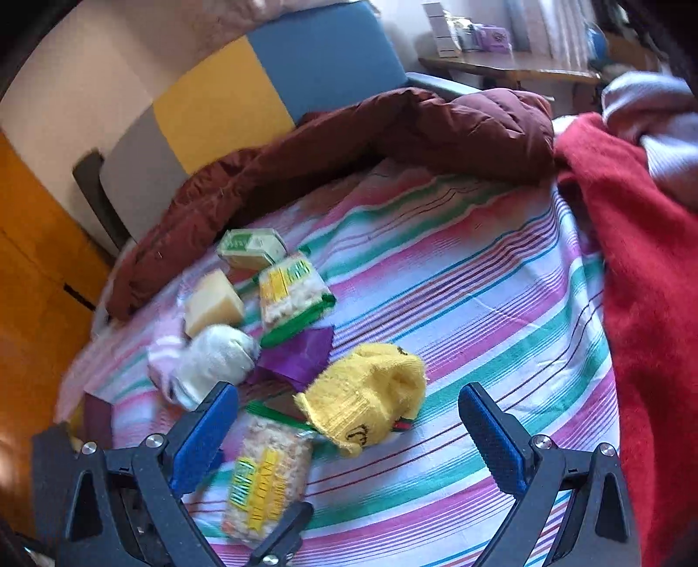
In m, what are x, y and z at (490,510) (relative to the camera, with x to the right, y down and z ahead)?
(0.077, 0.111, 0.098)

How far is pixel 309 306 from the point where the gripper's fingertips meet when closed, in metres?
0.06

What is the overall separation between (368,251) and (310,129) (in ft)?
0.50

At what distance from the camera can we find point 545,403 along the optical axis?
0.12 meters

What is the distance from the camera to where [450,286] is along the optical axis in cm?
18.6

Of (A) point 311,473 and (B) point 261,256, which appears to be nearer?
(A) point 311,473

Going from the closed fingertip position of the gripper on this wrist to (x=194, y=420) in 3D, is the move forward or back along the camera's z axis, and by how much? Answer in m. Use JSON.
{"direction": "back", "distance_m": 0.054}

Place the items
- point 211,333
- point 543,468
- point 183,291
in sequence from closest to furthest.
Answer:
point 543,468, point 211,333, point 183,291

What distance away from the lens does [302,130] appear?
0.25m

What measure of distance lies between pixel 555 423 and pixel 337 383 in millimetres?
129

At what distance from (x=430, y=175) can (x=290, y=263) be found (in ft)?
0.57

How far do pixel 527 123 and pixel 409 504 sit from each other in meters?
0.33

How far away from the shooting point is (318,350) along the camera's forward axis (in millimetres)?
173

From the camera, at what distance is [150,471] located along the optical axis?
4.7 centimetres

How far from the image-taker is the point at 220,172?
387 millimetres

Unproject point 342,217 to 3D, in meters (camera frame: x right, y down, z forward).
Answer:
(-0.005, -0.087, 0.254)

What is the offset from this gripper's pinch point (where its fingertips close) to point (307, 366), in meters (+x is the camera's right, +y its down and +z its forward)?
(-0.027, 0.002, 0.037)

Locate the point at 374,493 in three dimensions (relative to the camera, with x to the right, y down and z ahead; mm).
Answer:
(16, 110, 129)

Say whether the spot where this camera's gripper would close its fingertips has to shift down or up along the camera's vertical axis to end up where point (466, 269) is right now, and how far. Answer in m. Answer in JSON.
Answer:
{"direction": "up", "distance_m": 0.064}

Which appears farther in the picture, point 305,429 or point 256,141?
point 256,141

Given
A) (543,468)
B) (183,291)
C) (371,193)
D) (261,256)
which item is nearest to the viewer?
(543,468)

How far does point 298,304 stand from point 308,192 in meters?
0.21

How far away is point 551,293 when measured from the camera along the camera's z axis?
5.92 inches

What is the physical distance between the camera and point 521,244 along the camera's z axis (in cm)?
17.8

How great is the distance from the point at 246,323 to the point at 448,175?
9.86 inches

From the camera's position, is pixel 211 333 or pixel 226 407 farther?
pixel 211 333

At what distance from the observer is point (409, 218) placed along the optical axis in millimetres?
234
